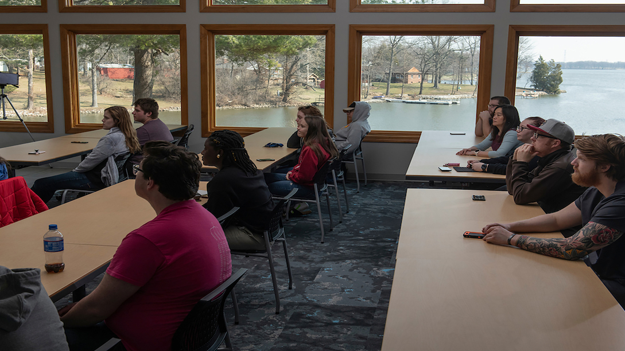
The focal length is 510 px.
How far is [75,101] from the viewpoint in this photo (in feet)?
26.6

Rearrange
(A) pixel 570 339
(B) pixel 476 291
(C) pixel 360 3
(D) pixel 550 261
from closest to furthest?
1. (A) pixel 570 339
2. (B) pixel 476 291
3. (D) pixel 550 261
4. (C) pixel 360 3

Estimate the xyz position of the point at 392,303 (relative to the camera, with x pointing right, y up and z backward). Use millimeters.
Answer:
(263, -420, -1685)

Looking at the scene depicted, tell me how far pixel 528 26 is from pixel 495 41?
477mm

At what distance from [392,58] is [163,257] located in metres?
6.49

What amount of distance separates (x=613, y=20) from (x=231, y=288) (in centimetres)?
703

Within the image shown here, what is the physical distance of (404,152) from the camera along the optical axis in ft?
24.9

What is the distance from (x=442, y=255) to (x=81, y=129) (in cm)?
732

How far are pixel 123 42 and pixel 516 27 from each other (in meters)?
5.79

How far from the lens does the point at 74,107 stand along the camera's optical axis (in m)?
8.11

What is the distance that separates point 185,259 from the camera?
1.69 metres

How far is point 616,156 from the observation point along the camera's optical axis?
2.17 metres

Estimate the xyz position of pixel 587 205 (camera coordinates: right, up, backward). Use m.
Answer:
(1.27, -0.14, -2.38)

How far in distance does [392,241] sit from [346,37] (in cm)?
376

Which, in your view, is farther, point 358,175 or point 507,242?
point 358,175

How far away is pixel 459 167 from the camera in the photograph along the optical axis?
13.8 feet

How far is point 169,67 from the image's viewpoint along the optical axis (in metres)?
7.93

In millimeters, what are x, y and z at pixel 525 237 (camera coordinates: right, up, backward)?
(934, -273, -2252)

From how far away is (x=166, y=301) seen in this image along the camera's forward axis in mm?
1706

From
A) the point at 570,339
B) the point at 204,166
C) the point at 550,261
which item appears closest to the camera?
the point at 570,339

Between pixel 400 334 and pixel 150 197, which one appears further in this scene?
pixel 150 197

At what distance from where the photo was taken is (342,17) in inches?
288

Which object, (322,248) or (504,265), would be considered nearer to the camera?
(504,265)
